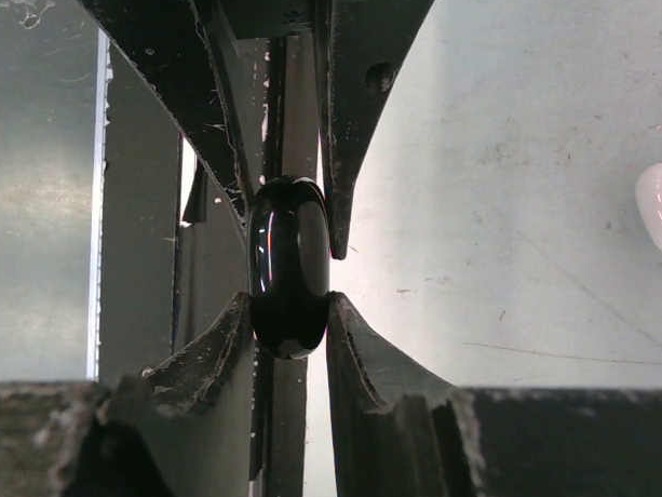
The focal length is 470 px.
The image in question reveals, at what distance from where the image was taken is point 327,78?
0.107 m

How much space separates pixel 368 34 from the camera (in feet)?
0.310

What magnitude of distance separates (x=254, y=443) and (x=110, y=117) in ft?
0.806

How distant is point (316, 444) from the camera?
298 millimetres

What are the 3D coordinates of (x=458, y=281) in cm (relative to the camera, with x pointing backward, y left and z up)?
(-28.3, -7.5, -2.0)

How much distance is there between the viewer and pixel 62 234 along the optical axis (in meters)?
0.325

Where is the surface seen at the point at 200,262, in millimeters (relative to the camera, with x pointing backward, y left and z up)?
(-307, 88, -9)

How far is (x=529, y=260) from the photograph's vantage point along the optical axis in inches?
10.90

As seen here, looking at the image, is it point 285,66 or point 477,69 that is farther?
point 285,66

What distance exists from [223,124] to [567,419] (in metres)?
0.102

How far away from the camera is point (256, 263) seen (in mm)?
128

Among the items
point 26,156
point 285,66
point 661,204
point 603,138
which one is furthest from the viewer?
point 26,156

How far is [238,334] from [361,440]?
4.6 centimetres

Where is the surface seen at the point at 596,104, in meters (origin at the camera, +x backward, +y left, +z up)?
(-0.270, -0.148, 0.081)

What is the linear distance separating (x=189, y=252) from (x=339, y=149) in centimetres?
20.9

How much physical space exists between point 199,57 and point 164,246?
0.769 feet

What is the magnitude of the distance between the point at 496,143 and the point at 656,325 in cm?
13.2

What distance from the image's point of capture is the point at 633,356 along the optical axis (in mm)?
269

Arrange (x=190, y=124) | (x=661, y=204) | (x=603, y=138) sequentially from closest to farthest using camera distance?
(x=190, y=124) < (x=661, y=204) < (x=603, y=138)

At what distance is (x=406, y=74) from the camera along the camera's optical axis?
0.286 metres

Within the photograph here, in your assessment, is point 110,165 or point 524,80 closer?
point 524,80

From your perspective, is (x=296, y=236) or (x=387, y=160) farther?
(x=387, y=160)

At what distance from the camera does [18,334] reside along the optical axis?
0.333 metres
